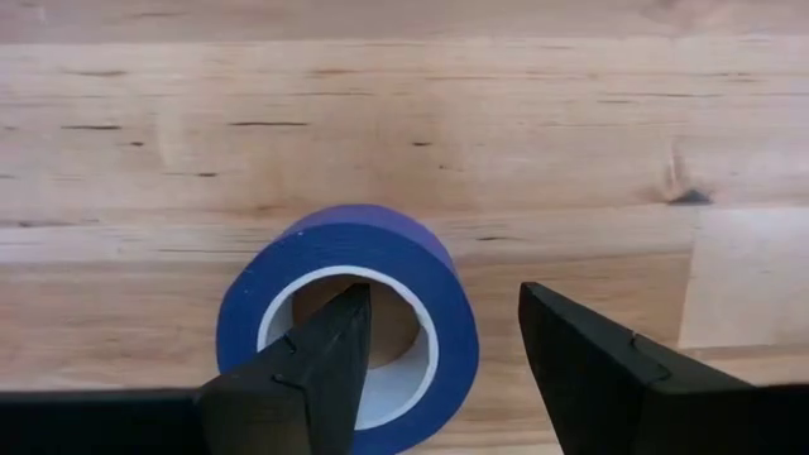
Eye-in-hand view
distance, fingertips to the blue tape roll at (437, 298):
13 millimetres
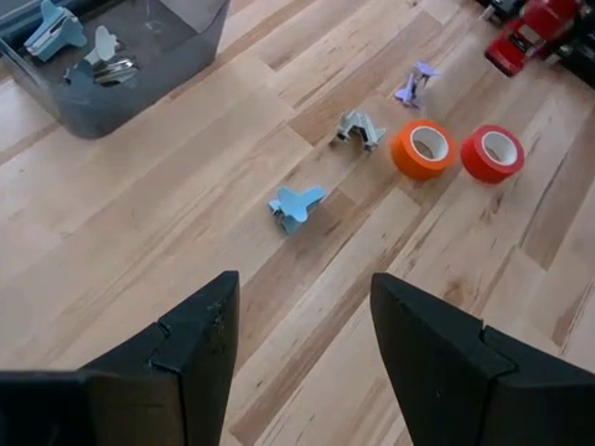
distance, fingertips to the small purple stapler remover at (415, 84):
446 millimetres
